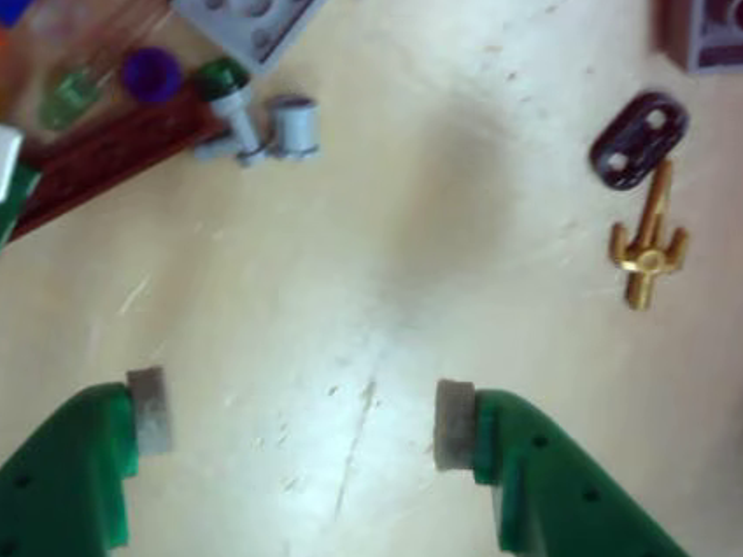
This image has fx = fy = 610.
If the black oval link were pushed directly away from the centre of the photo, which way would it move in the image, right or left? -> right
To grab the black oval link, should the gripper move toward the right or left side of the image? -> right
